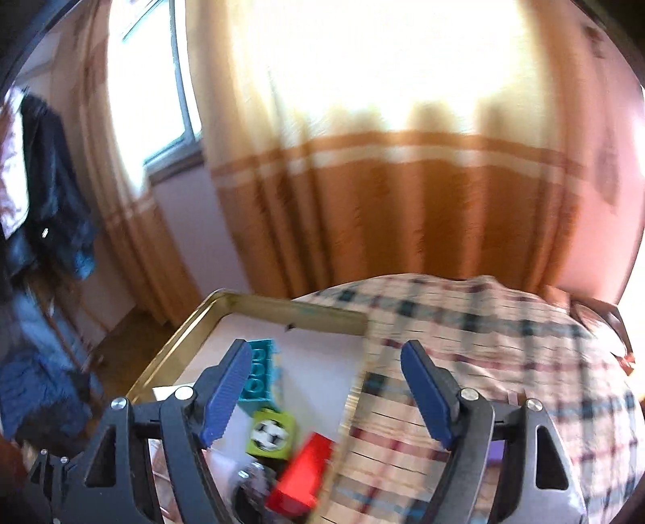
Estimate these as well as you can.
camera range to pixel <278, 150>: 21.7 in
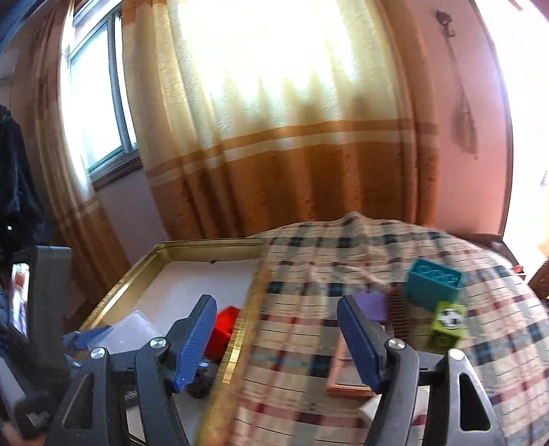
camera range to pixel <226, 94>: 21.8 in
